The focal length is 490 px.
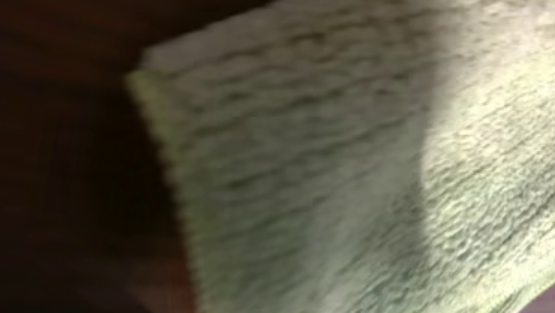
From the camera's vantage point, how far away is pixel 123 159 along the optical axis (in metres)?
0.080

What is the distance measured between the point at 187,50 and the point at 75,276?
0.041 m

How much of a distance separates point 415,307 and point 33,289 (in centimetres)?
8.8

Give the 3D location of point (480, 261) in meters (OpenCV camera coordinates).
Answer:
(0.058, 0.030, 0.132)

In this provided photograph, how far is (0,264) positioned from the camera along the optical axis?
7.3 cm

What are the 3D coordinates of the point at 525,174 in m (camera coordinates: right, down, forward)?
(0.073, 0.005, 0.137)

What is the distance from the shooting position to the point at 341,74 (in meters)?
0.087

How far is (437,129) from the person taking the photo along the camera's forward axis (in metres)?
0.107

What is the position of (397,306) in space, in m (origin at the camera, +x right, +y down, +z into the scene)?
(0.030, 0.038, 0.118)

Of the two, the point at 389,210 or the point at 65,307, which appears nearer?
the point at 65,307

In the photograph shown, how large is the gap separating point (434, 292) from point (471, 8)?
7.1 centimetres

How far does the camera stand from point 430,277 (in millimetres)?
121

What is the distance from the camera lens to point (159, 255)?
0.089 meters

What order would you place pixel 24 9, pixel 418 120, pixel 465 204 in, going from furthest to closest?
pixel 465 204 > pixel 418 120 > pixel 24 9

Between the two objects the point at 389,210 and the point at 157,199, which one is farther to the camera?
the point at 389,210

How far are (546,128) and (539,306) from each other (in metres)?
0.137

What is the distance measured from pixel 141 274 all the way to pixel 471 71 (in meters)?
0.081

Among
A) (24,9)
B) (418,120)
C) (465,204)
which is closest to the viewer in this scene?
(24,9)

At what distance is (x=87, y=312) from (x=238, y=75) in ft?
0.156

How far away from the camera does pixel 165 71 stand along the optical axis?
76mm

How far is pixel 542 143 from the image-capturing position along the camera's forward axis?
141mm

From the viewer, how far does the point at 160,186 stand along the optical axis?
0.085 m
